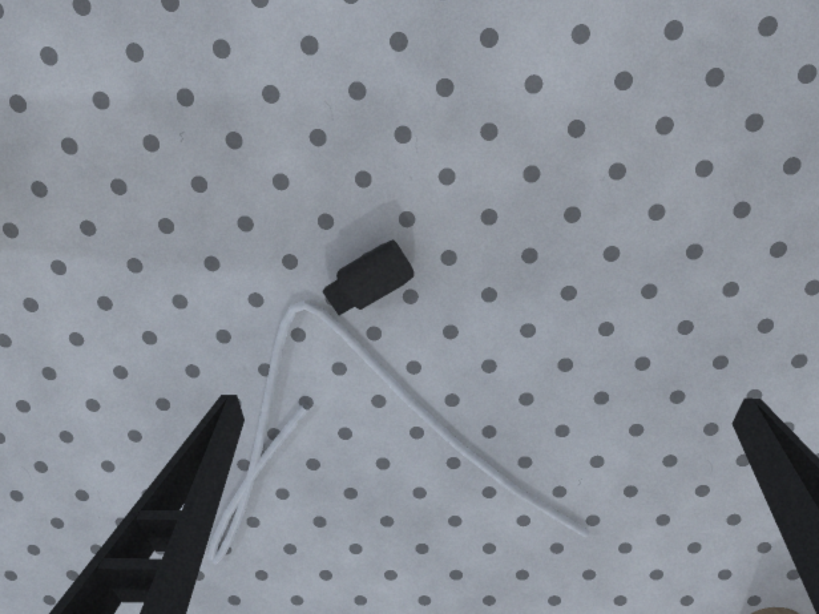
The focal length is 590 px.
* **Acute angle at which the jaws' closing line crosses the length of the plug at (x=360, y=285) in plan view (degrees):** 31 degrees
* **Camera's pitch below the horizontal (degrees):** 69 degrees
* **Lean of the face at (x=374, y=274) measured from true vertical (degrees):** 90 degrees
